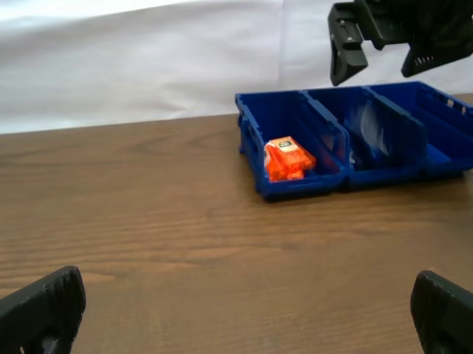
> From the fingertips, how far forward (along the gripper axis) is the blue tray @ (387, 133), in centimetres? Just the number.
36.6
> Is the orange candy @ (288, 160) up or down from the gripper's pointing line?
down
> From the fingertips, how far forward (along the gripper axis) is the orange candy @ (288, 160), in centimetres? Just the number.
30.1
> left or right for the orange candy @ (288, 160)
right
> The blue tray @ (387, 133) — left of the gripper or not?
no
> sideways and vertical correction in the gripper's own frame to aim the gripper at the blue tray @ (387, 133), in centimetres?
right 17.2; down 9.1
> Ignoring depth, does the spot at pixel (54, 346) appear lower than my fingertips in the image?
yes
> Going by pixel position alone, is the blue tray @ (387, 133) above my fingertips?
yes
